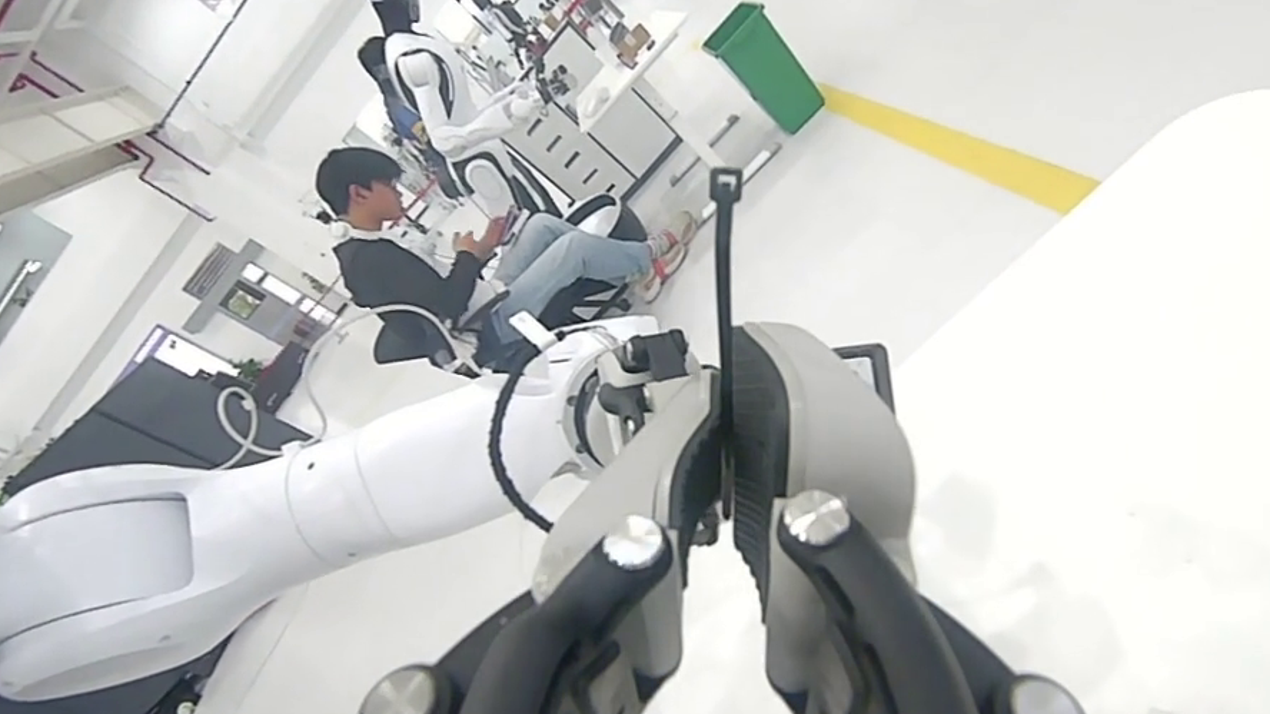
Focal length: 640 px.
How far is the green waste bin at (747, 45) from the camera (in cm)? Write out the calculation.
True size ≈ 49.0 cm
Opposite edges: (725, 19), (815, 113)
Size in pixels = √((815 − 725)² + (113 − 19)²) = 130 px
Depth = focal length × true size ÷ size in pixels = 640 × 49.0 ÷ 130 = 241.2 cm
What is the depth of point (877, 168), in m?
2.02
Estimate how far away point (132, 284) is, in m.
5.49
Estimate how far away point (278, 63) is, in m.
5.61
